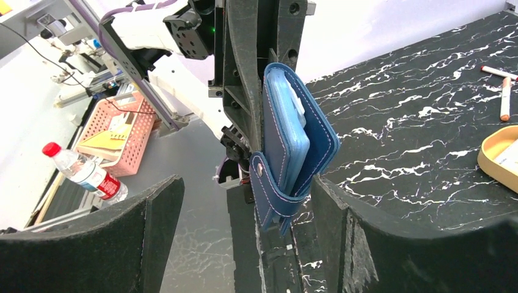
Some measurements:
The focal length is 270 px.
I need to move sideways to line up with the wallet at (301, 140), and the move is 30 mm to the right.
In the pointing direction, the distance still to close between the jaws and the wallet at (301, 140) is 8 mm.
